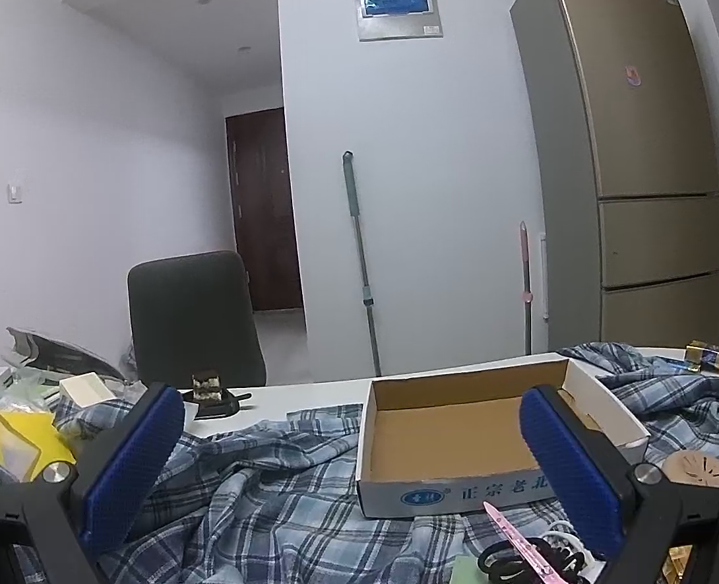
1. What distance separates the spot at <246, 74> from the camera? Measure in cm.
346.4 cm
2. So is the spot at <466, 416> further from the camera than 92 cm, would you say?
No
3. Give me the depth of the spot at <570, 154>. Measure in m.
1.083 m
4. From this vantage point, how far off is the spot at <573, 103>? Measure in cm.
98.0 cm
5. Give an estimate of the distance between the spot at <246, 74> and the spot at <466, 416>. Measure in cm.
398.8 cm
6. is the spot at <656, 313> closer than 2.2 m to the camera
Yes
